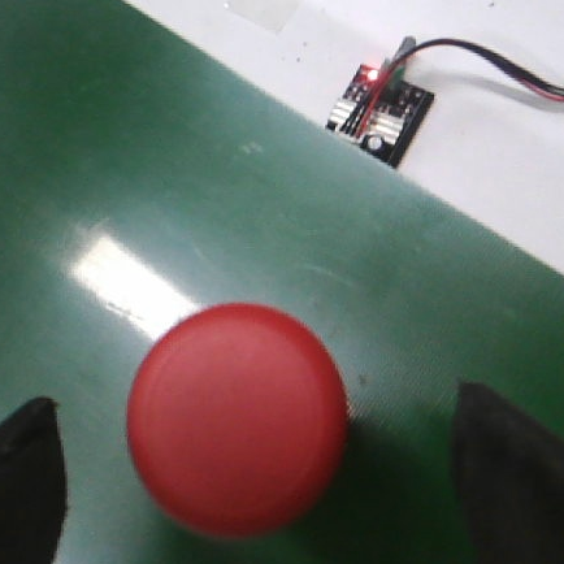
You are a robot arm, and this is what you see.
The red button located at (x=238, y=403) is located 1.0 cm from the end effector's fingertips.
